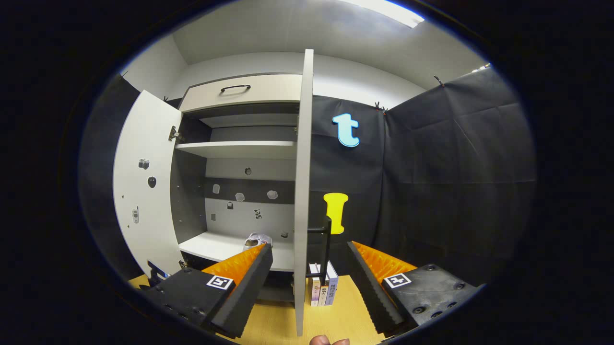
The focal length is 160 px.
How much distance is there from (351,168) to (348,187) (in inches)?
6.04

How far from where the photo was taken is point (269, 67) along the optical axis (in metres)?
1.197

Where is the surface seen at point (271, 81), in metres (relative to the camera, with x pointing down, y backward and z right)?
(-0.382, -0.441, -0.131)

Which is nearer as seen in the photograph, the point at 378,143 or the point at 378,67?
the point at 378,143

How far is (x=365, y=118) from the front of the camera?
111.0 centimetres

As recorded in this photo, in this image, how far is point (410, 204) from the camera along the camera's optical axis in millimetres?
789

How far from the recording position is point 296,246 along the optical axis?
0.554 ft

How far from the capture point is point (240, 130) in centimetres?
71.0

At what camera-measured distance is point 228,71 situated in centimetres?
112.2

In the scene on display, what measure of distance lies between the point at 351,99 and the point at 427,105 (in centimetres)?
66.9

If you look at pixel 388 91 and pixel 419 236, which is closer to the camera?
pixel 419 236

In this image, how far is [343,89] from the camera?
3.859ft

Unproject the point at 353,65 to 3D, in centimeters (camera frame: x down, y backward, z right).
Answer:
(-144.4, -128.2, 52.2)

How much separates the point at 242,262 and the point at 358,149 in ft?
3.599

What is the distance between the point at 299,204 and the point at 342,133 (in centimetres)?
98.0

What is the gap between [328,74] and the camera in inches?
47.47

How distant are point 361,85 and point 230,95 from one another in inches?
54.40

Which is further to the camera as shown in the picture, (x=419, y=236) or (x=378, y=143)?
(x=378, y=143)

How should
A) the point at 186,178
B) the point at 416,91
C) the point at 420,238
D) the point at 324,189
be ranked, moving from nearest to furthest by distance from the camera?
the point at 186,178
the point at 420,238
the point at 324,189
the point at 416,91

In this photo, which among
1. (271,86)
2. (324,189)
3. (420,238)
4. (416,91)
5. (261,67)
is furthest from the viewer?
(416,91)

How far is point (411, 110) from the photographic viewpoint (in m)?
0.808

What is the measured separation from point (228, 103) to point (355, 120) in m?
0.959

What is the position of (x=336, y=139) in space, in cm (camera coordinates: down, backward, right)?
(-29.3, -105.0, 19.9)
